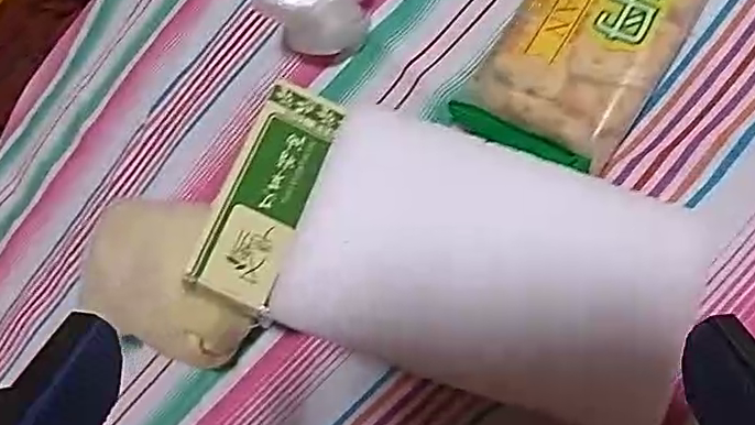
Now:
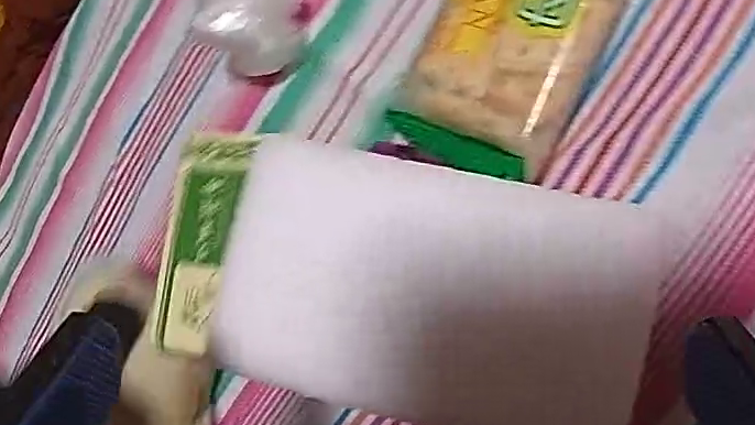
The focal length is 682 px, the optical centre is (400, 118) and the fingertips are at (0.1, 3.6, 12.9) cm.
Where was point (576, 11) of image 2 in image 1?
[650, 31]
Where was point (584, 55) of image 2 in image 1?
[653, 72]
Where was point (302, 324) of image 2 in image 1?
[367, 282]
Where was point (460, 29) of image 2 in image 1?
[538, 34]
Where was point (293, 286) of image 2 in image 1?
[371, 243]
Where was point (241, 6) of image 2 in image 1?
out of view
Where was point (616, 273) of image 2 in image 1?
[669, 267]
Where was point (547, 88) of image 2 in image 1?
[617, 97]
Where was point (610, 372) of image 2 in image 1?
[652, 358]
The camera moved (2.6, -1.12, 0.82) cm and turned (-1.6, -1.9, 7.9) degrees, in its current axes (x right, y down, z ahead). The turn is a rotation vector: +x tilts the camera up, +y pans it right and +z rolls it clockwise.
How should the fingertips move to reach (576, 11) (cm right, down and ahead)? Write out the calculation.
Match in image 1: (650, 31)
Lens distortion: too large to triangulate
Depth ≈ 16.6 cm
Right of the camera ≈ 4.4 cm
Down from the camera ≈ -2.7 cm
Offset = (right, down, depth) − fingertips = (4.4, -2.7, 16.6) − (0.1, 3.6, 12.9) = (4.3, -6.3, 3.7) cm
Between the fingers? no
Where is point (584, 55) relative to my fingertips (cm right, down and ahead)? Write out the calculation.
Match in image 1: (653, 72)
Lens distortion: too large to triangulate
Depth ≈ 16.7 cm
Right of the camera ≈ 4.7 cm
Down from the camera ≈ -1.6 cm
Offset = (right, down, depth) − fingertips = (4.7, -1.6, 16.7) − (0.1, 3.6, 12.9) = (4.6, -5.2, 3.8) cm
Between the fingers? no
